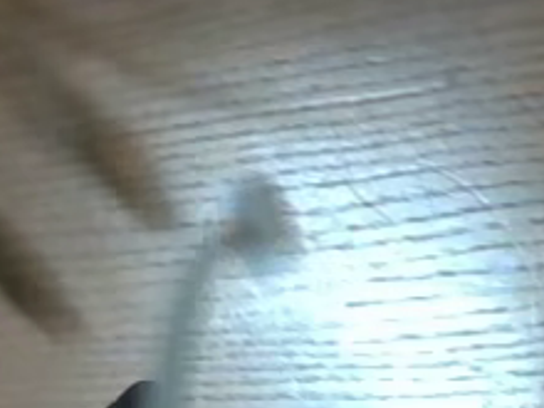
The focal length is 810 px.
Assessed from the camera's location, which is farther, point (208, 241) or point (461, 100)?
point (208, 241)

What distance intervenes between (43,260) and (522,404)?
12.8 centimetres

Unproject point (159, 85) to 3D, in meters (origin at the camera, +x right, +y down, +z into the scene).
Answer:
(-0.025, -0.027, 0.186)

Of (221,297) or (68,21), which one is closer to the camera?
(68,21)

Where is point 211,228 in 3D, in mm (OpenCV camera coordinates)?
(-14, 6, 199)

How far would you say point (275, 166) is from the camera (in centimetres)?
18.8

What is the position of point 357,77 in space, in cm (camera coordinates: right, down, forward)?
(1.9, -2.8, 17.5)

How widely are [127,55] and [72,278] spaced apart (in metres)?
0.063

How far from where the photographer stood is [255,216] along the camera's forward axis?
19.5 centimetres

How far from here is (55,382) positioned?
230 mm

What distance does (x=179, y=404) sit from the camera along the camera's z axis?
0.736 ft

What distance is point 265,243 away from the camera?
0.648 ft

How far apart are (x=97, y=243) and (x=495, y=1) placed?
11.3 centimetres

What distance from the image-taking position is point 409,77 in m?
0.173

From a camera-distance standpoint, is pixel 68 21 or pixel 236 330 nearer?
pixel 68 21

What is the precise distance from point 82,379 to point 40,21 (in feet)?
0.325

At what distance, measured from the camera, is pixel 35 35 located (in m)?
0.187

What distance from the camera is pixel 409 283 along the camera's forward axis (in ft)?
0.636

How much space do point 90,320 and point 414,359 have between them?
0.086 m

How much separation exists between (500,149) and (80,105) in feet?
0.321

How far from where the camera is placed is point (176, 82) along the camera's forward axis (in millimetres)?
185
